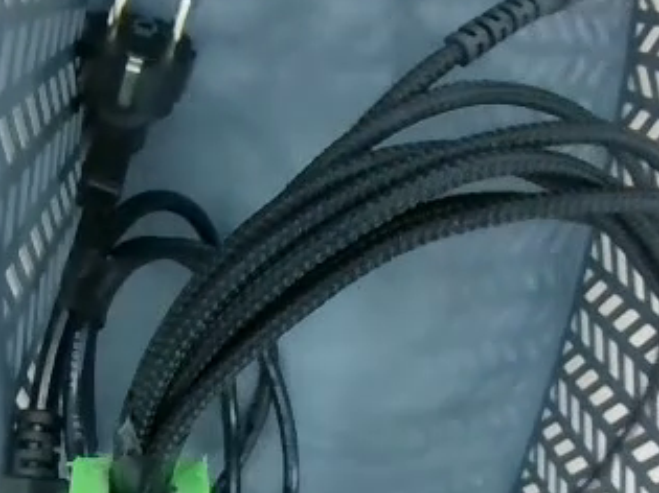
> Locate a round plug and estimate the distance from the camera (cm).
<137, 59>, 22.4 centimeters
